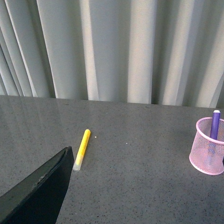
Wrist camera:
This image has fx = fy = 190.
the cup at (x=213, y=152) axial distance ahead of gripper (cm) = 20.5
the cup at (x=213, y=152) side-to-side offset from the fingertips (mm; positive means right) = 160
